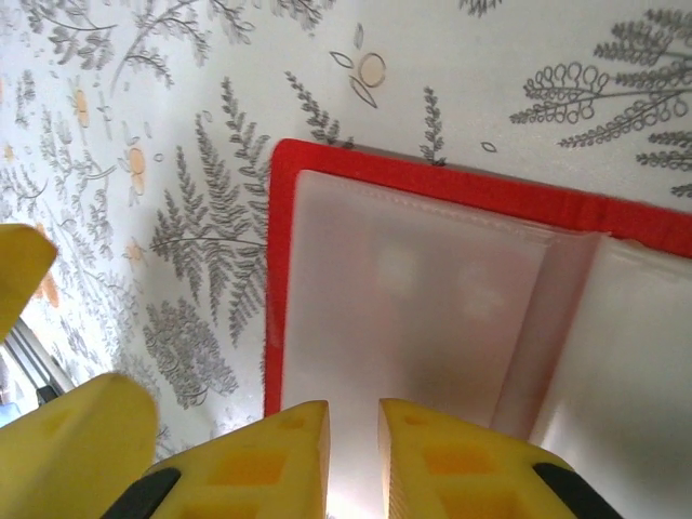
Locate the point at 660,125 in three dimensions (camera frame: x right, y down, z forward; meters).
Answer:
(0.049, -0.021, 0.066)

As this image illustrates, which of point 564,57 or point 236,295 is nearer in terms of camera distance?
point 564,57

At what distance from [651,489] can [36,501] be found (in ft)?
0.33

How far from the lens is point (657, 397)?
6.9 centimetres

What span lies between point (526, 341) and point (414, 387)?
31 mm

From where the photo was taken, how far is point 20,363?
1.364 feet

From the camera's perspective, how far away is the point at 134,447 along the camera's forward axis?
81 millimetres

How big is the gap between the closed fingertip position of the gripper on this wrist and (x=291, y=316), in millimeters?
43

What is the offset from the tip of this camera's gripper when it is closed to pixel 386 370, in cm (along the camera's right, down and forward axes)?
(0.8, -0.8, 1.3)

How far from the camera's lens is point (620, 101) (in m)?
0.07

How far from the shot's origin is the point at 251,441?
0.236 ft

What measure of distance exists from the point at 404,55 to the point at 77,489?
10.2 centimetres

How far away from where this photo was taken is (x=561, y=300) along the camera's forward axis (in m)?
0.07

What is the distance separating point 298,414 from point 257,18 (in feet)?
0.34

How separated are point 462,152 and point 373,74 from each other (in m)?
0.03

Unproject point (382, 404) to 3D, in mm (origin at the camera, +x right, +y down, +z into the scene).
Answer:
(7, 30, 87)

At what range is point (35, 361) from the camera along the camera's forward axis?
1.239 ft

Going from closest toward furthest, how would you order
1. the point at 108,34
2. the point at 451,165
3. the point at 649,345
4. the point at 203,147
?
the point at 649,345, the point at 451,165, the point at 203,147, the point at 108,34

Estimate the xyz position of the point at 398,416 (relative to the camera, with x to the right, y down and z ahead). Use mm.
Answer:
(9, 30, 80)

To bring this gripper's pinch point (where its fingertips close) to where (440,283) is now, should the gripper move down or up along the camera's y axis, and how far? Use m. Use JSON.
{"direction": "up", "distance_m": 0.030}

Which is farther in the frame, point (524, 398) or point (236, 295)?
point (236, 295)

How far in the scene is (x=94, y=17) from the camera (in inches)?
6.97

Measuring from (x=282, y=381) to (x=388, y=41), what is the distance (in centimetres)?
10.4

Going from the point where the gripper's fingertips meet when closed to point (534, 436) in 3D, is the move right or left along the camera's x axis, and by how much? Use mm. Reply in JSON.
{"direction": "right", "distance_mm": 36}

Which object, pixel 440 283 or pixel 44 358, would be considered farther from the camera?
pixel 44 358

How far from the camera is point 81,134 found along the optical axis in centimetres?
21.1

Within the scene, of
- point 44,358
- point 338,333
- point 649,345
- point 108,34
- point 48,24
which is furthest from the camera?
point 44,358
